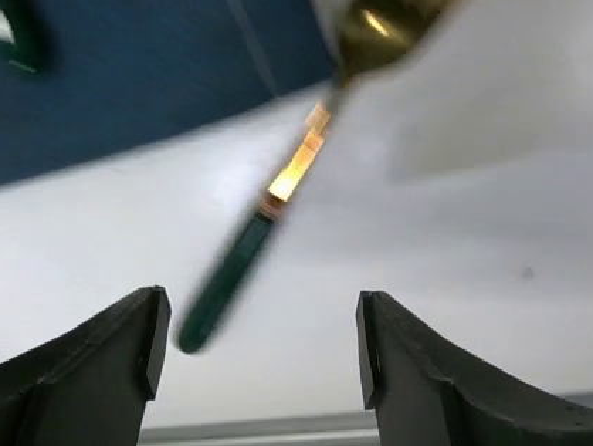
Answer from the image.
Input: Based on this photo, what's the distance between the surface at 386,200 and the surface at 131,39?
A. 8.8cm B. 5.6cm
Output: A
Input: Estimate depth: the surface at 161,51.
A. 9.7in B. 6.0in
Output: B
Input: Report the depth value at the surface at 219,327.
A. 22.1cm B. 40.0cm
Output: A
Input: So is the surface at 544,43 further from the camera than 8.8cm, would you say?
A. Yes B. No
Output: A
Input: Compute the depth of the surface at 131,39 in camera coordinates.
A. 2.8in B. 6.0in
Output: B
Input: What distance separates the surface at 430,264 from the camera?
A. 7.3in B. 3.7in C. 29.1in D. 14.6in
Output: A
